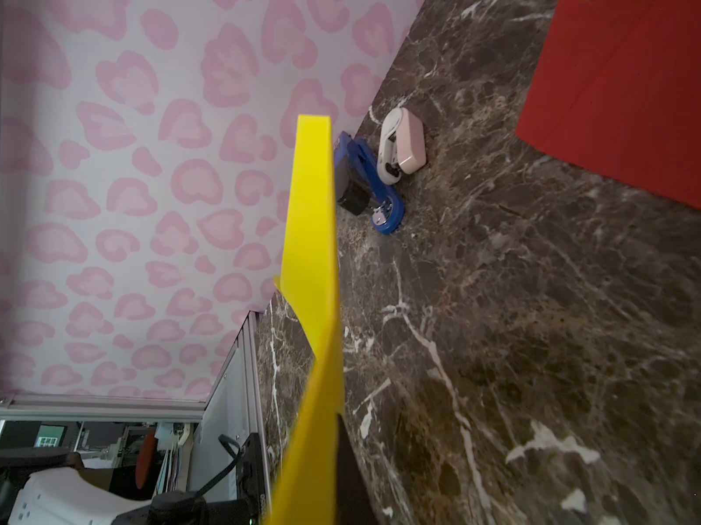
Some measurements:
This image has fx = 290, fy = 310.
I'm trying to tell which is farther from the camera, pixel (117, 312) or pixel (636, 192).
pixel (117, 312)

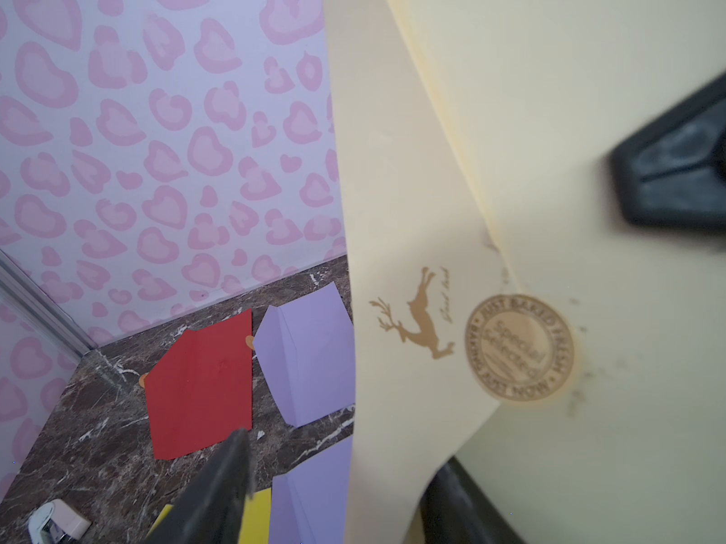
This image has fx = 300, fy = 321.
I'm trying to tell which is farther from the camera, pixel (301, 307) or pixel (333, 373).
pixel (301, 307)

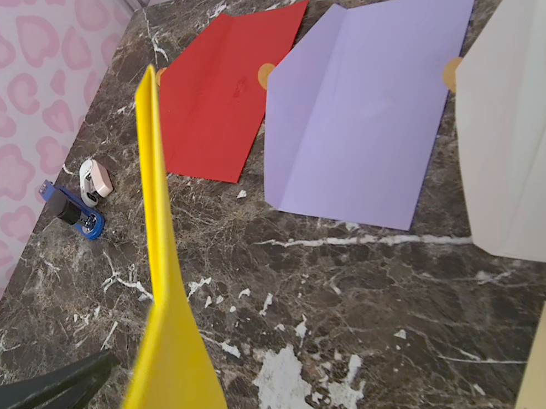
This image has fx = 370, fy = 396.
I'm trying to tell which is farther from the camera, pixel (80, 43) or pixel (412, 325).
pixel (80, 43)

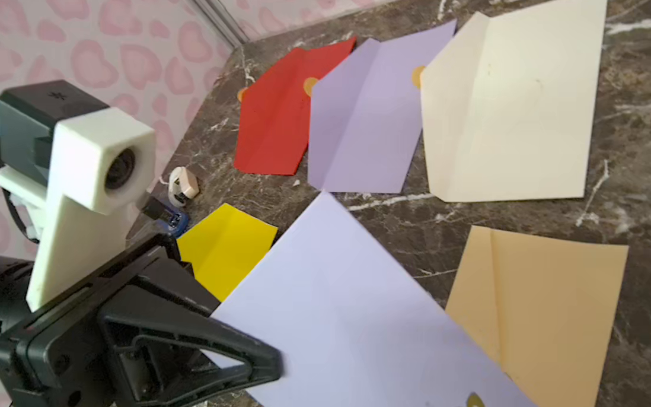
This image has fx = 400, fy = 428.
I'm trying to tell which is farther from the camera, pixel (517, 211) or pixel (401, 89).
pixel (401, 89)

